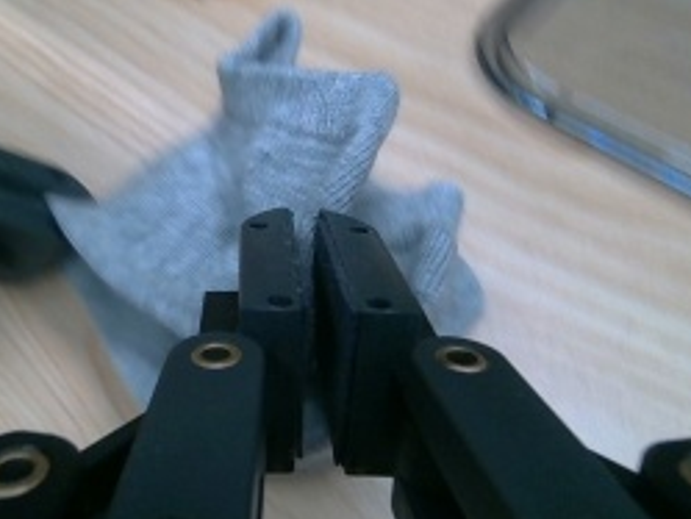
**Question:** camera to the point at <664, 231> distance pls
**Answer:** 0.169 m

**Question:** What's the z-distance of the point at <667, 212> from the camera?
**Answer:** 0.172 m

**Question:** Tell me which of the point at <40, 179> and the point at <101, 101> sits nearer to the lens.
**Answer:** The point at <40, 179>

**Question:** Between the point at <664, 231> and the sock near <292, 129>, what's the distance?
**Answer:** 0.101 m

**Question:** What's the z-distance of the sock near <292, 129> from the camera?
**Answer:** 0.137 m

